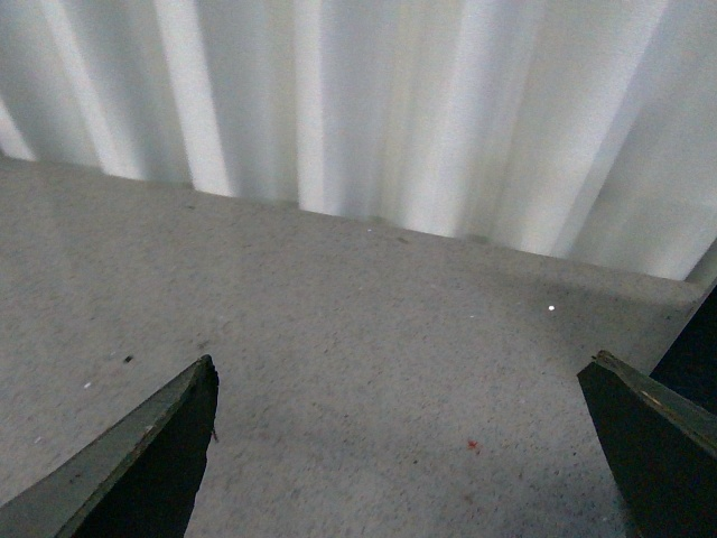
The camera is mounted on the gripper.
Range to the laptop at pixel x=695, y=359? Measure in m. The distance between the camera and the laptop at pixel x=695, y=359 comes out to 0.310 m.
Range to the spot at x=655, y=289? Measure in m. The distance between the camera and the spot at x=655, y=289 comes out to 0.528 m.
Range to the spot at x=357, y=379? Measure in m. The distance between the camera and the spot at x=357, y=379 comes out to 0.393 m.
Range to the spot at x=167, y=397? Measure in m. The distance between the camera and the spot at x=167, y=397 comes out to 0.080 m.
